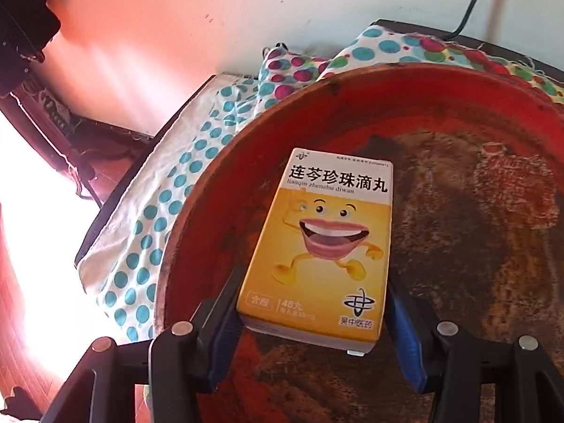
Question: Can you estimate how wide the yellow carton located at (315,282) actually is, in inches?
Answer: Roughly 2.0 inches.

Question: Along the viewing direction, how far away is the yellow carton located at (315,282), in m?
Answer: I'd say 0.100 meters.

